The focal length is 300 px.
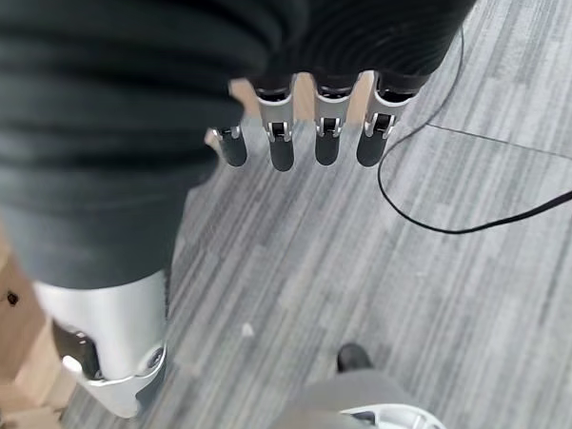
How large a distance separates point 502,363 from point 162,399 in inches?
27.53

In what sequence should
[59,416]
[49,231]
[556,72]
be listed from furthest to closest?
[556,72]
[59,416]
[49,231]

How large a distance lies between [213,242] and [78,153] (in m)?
0.728

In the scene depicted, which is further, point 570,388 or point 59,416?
point 59,416

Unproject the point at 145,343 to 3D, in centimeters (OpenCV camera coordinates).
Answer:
(-3.9, 3.6, 8.0)

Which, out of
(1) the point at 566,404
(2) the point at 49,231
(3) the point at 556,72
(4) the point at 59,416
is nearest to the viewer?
(2) the point at 49,231

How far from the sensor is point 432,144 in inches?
28.04

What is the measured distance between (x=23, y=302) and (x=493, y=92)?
49.62 inches

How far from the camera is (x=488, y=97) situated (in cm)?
72.1

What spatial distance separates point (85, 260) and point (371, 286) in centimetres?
63.8

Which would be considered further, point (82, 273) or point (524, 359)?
point (524, 359)

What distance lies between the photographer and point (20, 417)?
21.84 inches

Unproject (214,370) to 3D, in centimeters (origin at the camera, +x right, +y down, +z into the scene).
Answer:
(-16.1, 35.3, 65.3)

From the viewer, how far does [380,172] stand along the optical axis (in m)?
0.717

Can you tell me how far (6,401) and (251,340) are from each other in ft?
1.724

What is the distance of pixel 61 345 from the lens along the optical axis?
72 millimetres

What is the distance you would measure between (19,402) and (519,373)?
99.5 centimetres

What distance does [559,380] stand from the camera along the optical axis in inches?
20.79

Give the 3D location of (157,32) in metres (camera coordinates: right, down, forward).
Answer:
(-0.020, -0.029, 0.048)

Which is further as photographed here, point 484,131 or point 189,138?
point 484,131

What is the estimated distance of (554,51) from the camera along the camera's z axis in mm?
726

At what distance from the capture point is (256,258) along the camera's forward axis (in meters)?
0.719

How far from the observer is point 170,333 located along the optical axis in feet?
2.307
